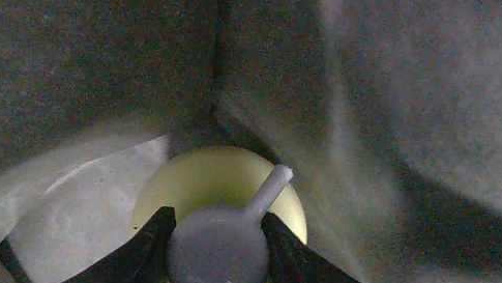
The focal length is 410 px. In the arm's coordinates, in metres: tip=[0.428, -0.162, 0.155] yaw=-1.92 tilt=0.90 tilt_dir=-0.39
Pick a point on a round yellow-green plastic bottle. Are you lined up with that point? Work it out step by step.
Round yellow-green plastic bottle: pixel (205, 174)
Going straight down, the gripper lands at: (227, 219)
Error right in the picture: about -0.009 m
Error up in the picture: about 0.017 m
Picture right, in the arm's axes = (cos(yaw), sin(yaw)) = (cos(-1.92), sin(-1.92)) = (-0.342, -0.940)
Picture up, in the arm's axes = (-sin(yaw), cos(yaw)) = (0.940, -0.342)
Move = error right * picture right + error up * picture up = -0.009 * (-0.342, -0.940) + 0.017 * (0.940, -0.342) = (0.019, 0.003) m
Target = tip + move = (0.428, -0.162) + (0.019, 0.003) = (0.447, -0.159) m
Distance to move = sqrt(0.019^2 + 0.003^2) = 0.019 m
Lined up (within 0.02 m)? 0.019 < 0.02, so yes
